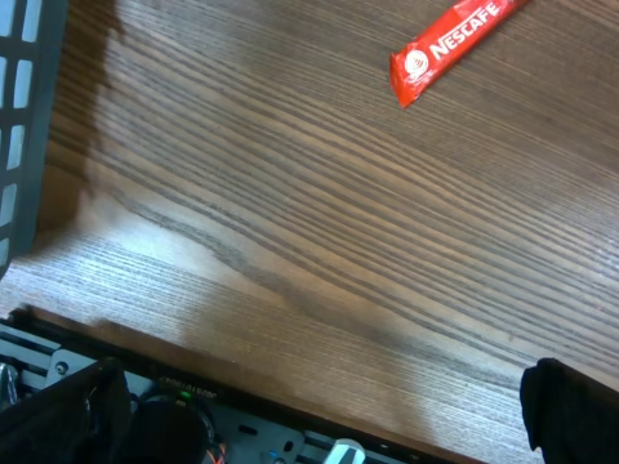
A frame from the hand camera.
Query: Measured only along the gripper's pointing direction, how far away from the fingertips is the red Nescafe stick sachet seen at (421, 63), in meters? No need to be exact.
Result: That'd be 0.22 meters.
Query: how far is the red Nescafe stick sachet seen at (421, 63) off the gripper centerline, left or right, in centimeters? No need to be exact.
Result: From here, 6 centimeters right.
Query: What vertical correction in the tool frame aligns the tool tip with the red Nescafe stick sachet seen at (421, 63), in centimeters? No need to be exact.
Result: It's 5 centimeters up.
